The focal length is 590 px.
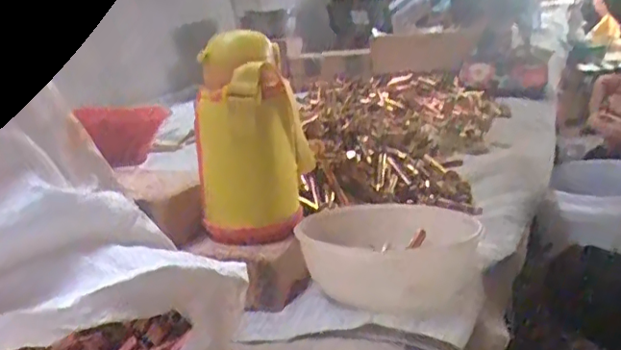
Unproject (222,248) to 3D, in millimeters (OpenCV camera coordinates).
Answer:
(-76, 64, 509)

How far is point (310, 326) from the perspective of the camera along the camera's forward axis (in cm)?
46.6

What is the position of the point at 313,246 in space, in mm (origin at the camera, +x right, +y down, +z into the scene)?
(3, 58, 478)

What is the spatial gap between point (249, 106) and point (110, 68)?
730 millimetres

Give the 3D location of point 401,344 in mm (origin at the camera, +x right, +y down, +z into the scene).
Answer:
(65, 122, 423)

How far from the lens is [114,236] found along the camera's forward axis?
0.422 m

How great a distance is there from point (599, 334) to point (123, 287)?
0.545 m

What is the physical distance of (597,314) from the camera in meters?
0.639

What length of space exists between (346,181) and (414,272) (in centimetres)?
20.4

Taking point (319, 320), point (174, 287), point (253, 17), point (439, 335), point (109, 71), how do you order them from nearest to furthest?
point (174, 287)
point (439, 335)
point (319, 320)
point (109, 71)
point (253, 17)

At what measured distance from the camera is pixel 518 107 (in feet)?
3.062

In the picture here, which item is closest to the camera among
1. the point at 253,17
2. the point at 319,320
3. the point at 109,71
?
the point at 319,320

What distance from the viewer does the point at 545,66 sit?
2.943ft

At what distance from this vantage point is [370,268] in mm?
464

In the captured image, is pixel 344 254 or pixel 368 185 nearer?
pixel 344 254

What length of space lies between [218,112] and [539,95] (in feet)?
2.021

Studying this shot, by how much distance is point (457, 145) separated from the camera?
2.840 ft

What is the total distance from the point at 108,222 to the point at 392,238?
0.253 m

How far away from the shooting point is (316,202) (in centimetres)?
61.7

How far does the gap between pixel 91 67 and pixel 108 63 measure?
0.037 meters

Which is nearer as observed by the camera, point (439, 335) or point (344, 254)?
point (439, 335)

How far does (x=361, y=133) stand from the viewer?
740 millimetres

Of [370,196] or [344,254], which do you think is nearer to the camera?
[344,254]
